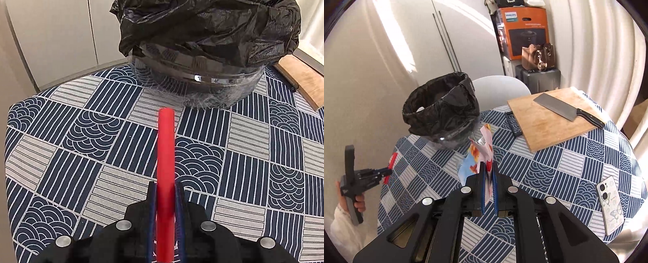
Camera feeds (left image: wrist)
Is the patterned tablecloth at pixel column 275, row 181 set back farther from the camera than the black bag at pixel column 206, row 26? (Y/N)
Y
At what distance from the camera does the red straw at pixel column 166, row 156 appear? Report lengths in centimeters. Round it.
12 cm
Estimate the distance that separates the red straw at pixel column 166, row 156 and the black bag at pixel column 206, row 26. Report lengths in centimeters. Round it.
13 cm
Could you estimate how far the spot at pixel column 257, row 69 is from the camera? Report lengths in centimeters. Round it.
22 cm
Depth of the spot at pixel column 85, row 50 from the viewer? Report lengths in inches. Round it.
48 in
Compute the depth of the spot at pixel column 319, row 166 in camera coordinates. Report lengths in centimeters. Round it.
26 cm
